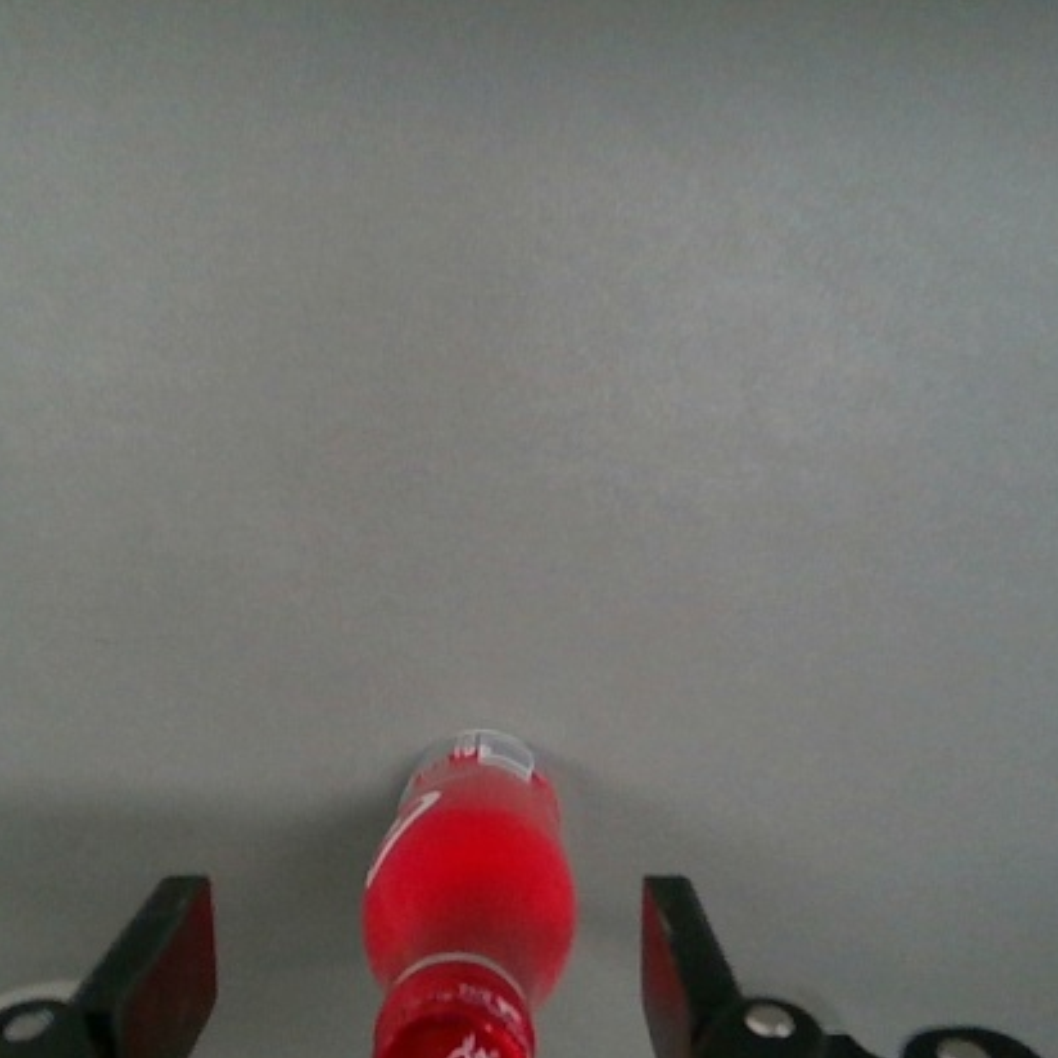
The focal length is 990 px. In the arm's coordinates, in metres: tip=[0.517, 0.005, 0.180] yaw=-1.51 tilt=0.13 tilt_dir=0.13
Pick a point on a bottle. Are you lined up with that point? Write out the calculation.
Bottle: at (473, 948)
Going straight down, the gripper lands at: (445, 778)
Gap right in the picture ≈ 0.009 m
Gap up in the picture ≈ -0.019 m
Picture right, in the arm's axes = (cos(yaw), sin(yaw)) = (cos(-1.51), sin(-1.51)) = (0.061, -0.998)
Picture up, in the arm's axes = (-sin(yaw), cos(yaw)) = (0.998, 0.061)
Move = gap right × picture right + gap up × picture up = 0.009 × (0.061, -0.998) + (-0.019) × (0.998, 0.061) = (-0.018, -0.010) m
Goal = tip + move = (0.517, 0.005) + (-0.018, -0.010) = (0.499, -0.005) m
Length of the move = √((-0.018)² + (-0.010)²) = 0.021 m
Lined up (within 0.02 m)? 0.021 ≥ 0.02, so no
